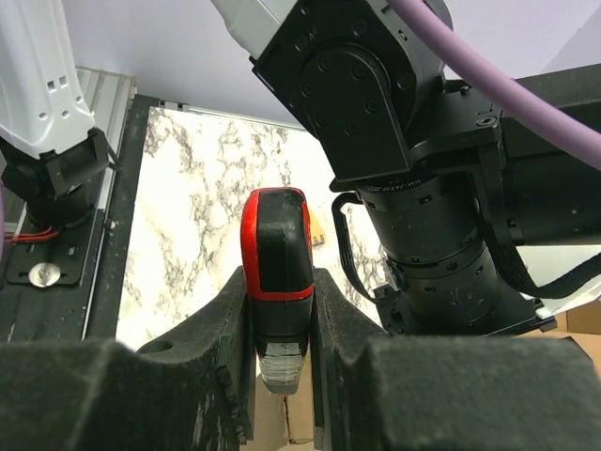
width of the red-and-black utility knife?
1.7 cm
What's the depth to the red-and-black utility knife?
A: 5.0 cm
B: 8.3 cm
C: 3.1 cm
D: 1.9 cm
B
